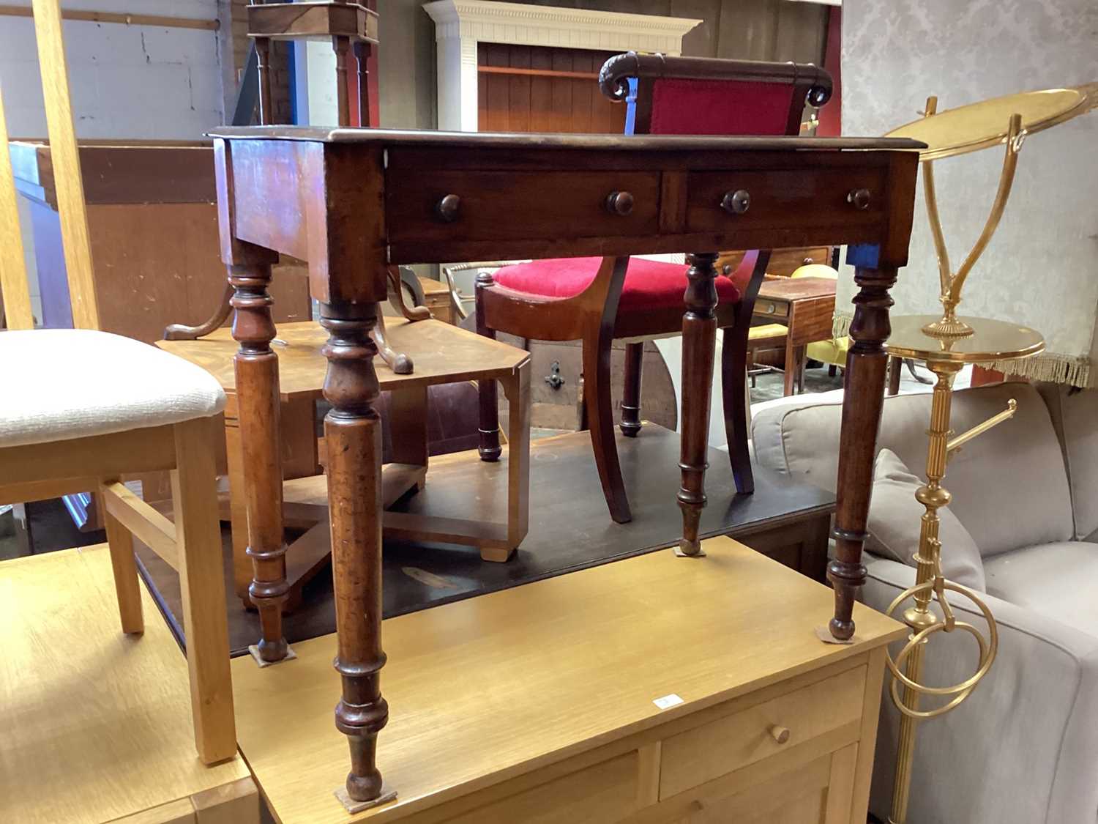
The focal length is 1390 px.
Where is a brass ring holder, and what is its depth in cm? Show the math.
Location: (931, 630)
Opposite edges: (920, 718), (961, 586)
Size in pixels = √((961 - 920)² + (718 - 586)²) = 138 px
Physical size ≈ 23.8 cm
Depth = focal length · physical size / size in pixels = 1390 · 23.8 / 138 = 239.7 cm
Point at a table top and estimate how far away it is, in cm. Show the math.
Location: (560, 142)
Opposite edges: (214, 136), (922, 147)
Size in pixels = √((922 - 214)² + (147 - 136)²) = 708 px
Physical size ≈ 87.9 cm
Depth = focal length · physical size / size in pixels = 1390 · 87.9 / 708 = 172.6 cm
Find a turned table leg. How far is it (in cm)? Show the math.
Location: (356, 532)
Opposite edges: (347, 303), (364, 800)
Size in pixels = √((364 - 347)² + (800 - 303)²) = 497 px
Physical size ≈ 61.2 cm
Depth = focal length · physical size / size in pixels = 1390 · 61.2 / 497 = 171.2 cm
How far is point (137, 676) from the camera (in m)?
2.049
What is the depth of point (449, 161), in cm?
167.6
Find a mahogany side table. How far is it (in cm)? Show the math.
Location: (520, 220)
Opposite edges: (241, 379), (910, 198)
Size in pixels = √((910 - 241)² + (379 - 198)²) = 693 px
Physical size ≈ 89.2 cm
Depth = focal length · physical size / size in pixels = 1390 · 89.2 / 693 = 178.9 cm
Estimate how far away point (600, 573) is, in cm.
239.6
